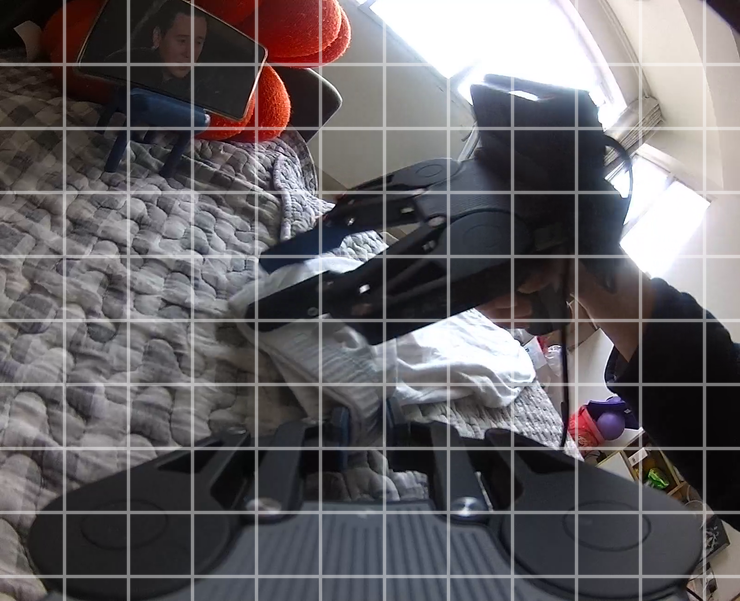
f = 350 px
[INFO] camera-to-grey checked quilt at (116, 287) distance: 134 millimetres.
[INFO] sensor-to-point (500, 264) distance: 131 millimetres.
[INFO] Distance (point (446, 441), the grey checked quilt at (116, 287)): 156 millimetres.
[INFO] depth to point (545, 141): 119 millimetres.
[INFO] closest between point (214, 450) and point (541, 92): Point (214, 450).
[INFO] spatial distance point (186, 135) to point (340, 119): 1935 millimetres.
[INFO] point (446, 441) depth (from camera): 93 millimetres.
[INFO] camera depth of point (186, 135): 200 millimetres.
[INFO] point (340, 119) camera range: 1799 millimetres.
